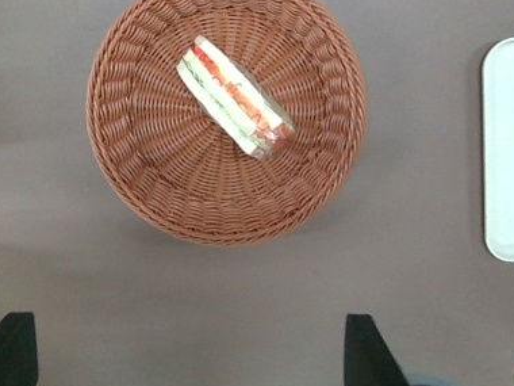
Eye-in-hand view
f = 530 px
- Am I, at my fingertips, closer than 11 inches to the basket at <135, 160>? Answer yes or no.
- No.
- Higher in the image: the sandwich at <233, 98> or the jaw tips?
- The sandwich at <233, 98> is higher in the image.
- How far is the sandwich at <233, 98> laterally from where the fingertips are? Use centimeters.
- Approximately 1.4 centimeters to the right.
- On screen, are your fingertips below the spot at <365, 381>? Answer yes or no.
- No.
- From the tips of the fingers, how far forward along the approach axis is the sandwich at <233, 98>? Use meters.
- Around 0.350 meters forward.
